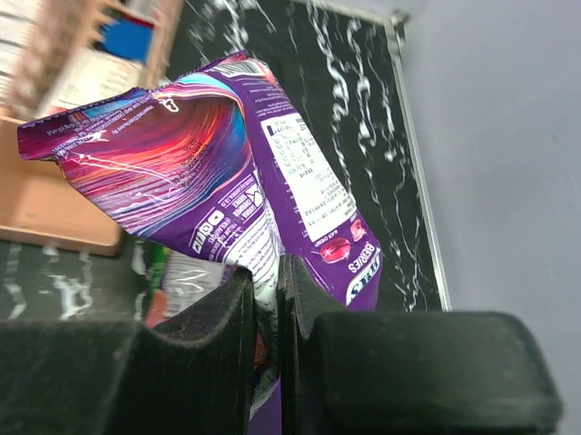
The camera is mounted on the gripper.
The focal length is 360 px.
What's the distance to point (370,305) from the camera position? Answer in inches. 7.0 inches
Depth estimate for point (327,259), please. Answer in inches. 6.3 inches
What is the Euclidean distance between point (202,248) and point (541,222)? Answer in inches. 15.5 inches
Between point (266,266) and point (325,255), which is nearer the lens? point (266,266)
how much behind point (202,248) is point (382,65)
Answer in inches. 15.9 inches
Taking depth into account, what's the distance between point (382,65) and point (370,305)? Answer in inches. 17.6 inches
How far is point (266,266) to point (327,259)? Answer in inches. 1.9 inches
